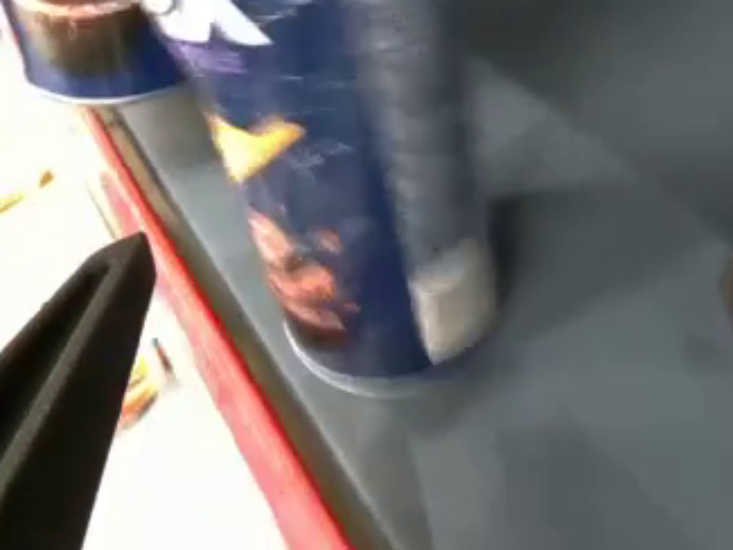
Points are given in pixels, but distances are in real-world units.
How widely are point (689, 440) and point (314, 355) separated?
10.0 centimetres

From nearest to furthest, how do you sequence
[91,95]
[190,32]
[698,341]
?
[190,32] < [698,341] < [91,95]

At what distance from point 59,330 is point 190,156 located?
191 millimetres

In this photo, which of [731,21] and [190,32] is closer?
[190,32]

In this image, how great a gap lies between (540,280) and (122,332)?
0.146m

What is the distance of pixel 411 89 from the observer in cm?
13.4

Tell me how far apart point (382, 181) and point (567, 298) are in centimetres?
9.6

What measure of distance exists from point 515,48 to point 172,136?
140 millimetres

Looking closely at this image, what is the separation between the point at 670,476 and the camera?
183 millimetres

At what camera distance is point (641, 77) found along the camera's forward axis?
267 mm

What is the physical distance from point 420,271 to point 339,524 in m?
0.073

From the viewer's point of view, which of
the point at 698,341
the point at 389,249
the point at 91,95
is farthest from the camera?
the point at 91,95

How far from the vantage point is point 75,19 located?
22.9 centimetres

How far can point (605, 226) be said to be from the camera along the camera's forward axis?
0.758ft

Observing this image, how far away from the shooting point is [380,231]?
15.5cm

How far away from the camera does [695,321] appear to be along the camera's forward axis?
0.675ft

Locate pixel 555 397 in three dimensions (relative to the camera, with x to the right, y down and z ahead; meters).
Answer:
(0.052, 0.034, 0.201)

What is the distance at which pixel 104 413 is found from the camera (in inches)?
4.00

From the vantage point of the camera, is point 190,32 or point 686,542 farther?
point 686,542

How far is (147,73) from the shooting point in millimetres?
248

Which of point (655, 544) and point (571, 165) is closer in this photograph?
point (655, 544)

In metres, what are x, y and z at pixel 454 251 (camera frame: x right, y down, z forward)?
(0.020, -0.005, 0.169)

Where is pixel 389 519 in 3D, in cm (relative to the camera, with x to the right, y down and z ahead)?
(0.6, 6.4, 19.0)
